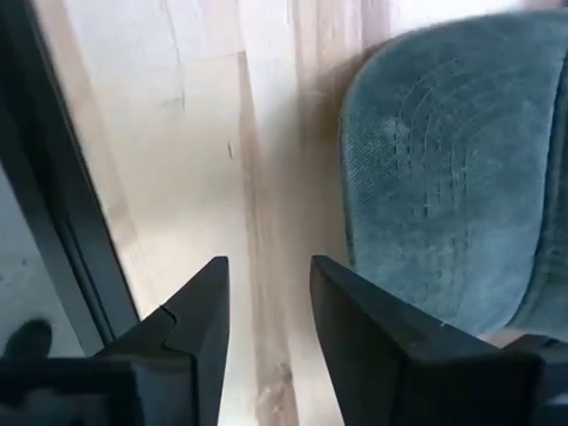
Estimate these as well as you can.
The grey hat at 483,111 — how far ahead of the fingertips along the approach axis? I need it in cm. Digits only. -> 2.9
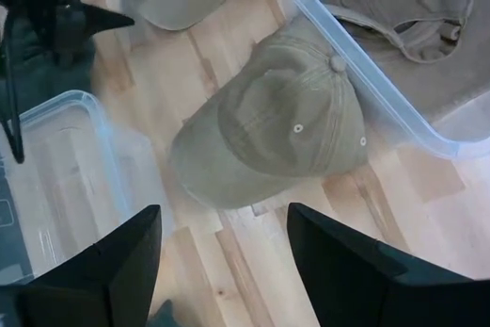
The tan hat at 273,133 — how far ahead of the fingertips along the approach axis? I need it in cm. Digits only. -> 20.6
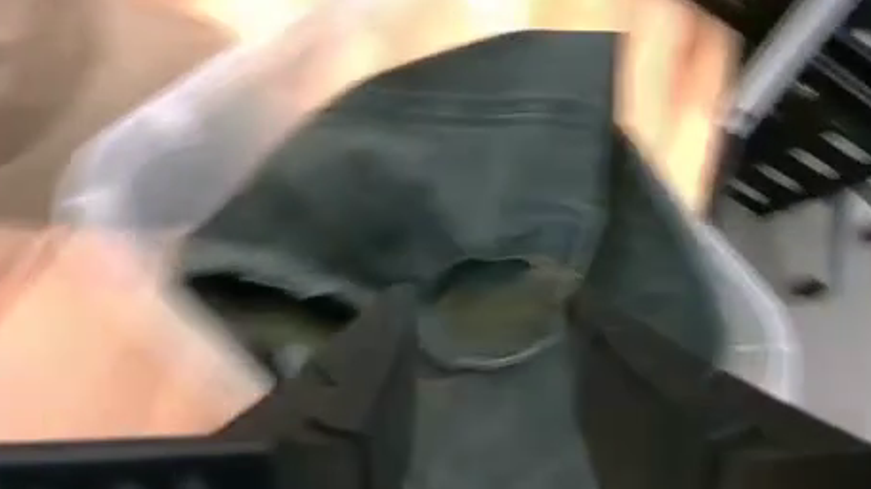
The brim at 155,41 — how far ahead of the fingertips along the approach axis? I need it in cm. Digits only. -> 23.2
